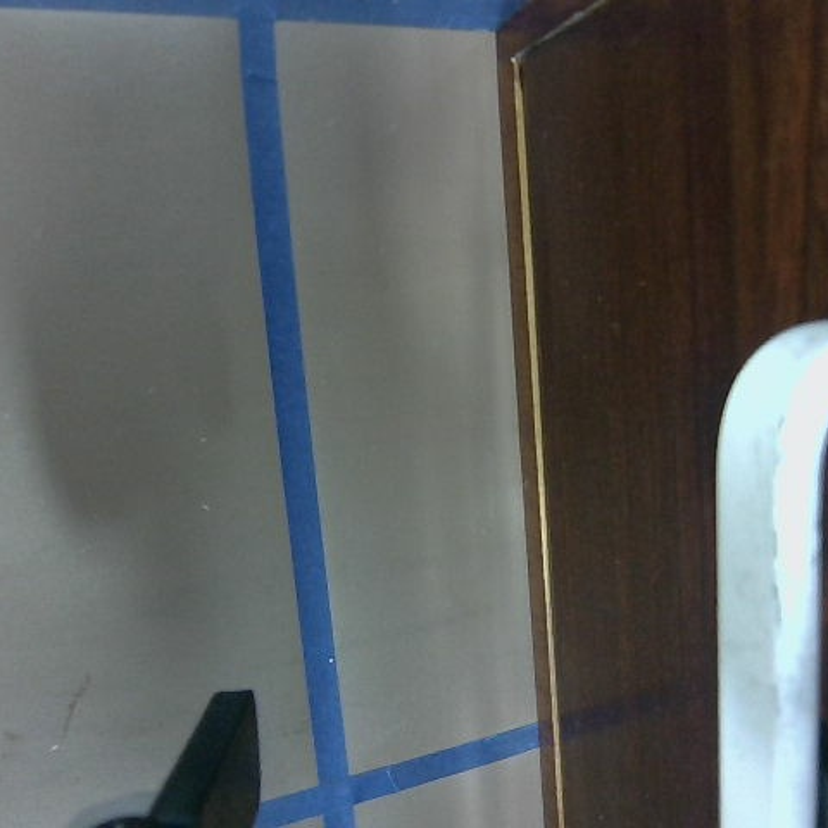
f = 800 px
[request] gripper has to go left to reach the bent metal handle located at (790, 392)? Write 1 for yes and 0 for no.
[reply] 0
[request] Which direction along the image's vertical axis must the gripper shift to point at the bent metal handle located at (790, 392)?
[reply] up
